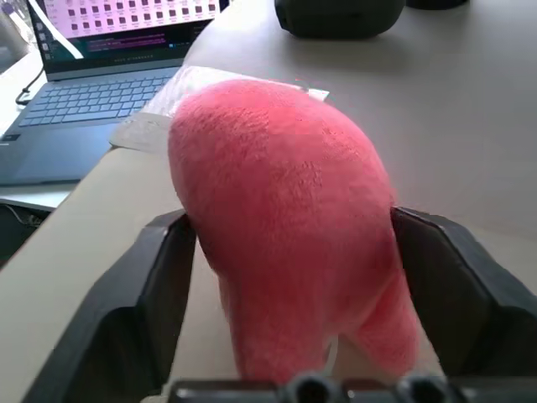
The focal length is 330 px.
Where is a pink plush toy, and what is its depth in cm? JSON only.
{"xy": [285, 211], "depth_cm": 8.1}
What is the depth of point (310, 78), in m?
0.214
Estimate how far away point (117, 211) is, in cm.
16.8
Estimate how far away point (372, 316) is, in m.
0.099
